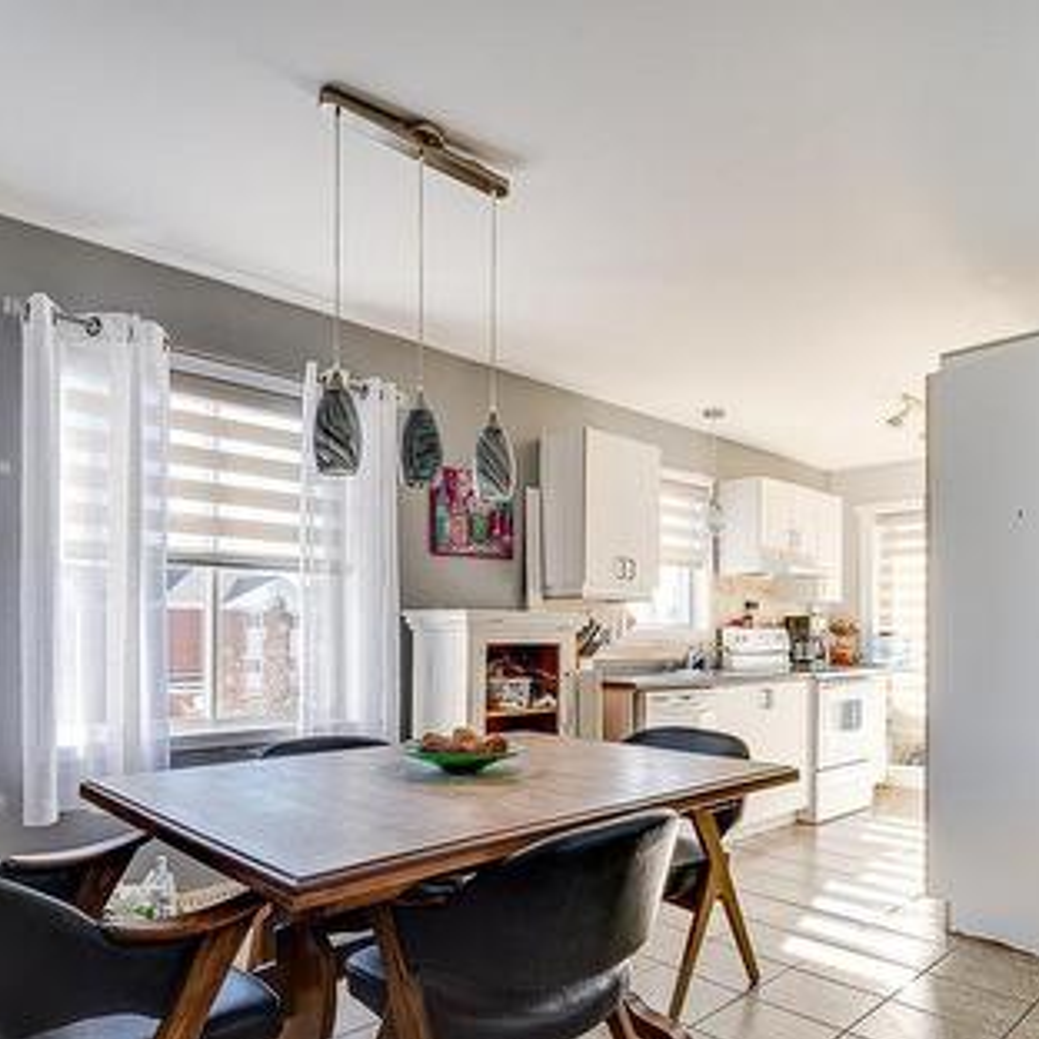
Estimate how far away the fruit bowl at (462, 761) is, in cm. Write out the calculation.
Edge pixels: (409, 752), (517, 753)
Physical size ≈ 28.5 cm
Apparent size = √((517 − 409)² + (753 − 752)²) = 108 px
Focal length ≈ 810 px
Depth = focal length × physical size / apparent size = 810 × 28.5 / 108 = 213.8 cm
